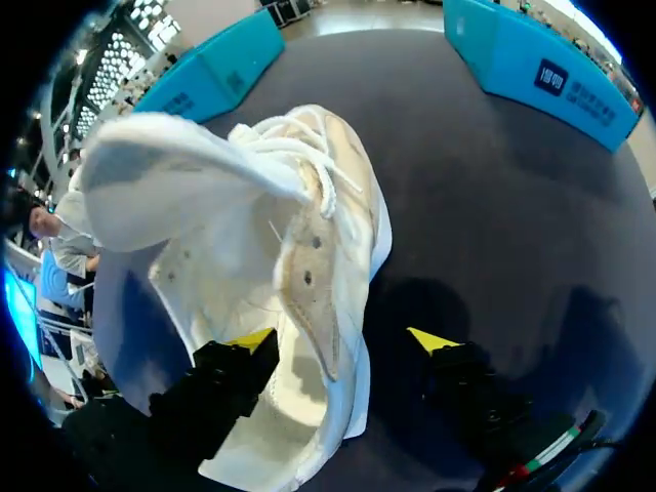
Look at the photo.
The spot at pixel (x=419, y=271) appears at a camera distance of 16 centimetres.
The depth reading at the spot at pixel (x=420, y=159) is 19 centimetres.
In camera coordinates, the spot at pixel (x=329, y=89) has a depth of 25 centimetres.
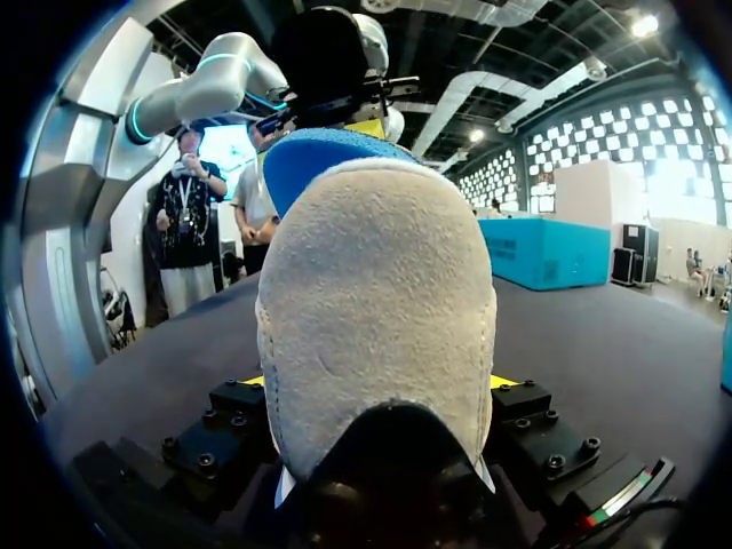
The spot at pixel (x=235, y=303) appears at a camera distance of 36 centimetres.
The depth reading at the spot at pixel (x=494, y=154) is 622 centimetres.
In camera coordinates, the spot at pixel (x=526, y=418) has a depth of 6 centimetres.
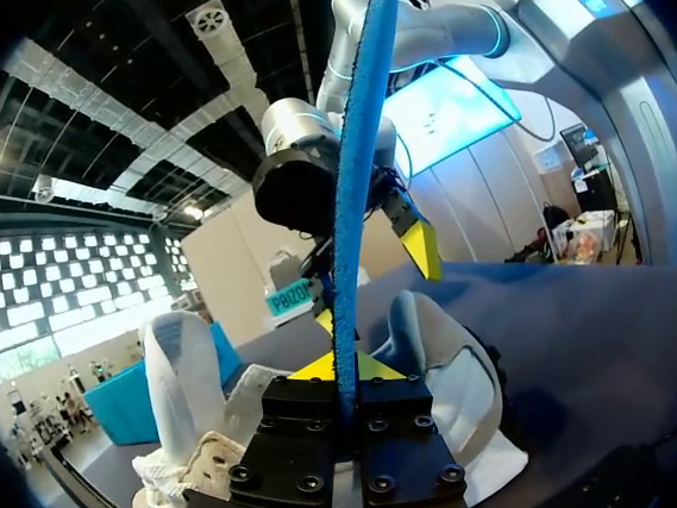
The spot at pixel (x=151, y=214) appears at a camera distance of 609 centimetres.
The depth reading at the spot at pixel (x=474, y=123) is 142 centimetres.
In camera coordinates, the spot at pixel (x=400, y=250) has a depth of 210 centimetres.
